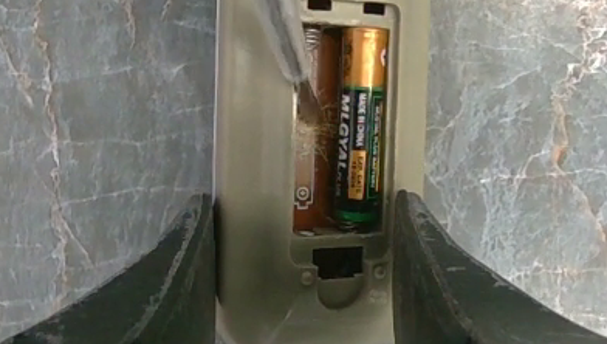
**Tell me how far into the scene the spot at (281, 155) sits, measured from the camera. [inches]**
About 5.6 inches.

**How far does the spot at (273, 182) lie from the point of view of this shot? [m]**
Roughly 0.142 metres from the viewpoint.

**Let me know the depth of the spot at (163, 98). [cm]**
The depth is 17.8 centimetres.

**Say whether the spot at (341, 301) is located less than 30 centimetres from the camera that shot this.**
yes

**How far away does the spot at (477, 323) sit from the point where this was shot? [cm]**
The spot at (477, 323) sits about 7.9 centimetres away.

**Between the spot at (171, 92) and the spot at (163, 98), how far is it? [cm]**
That's roughly 0.3 centimetres.

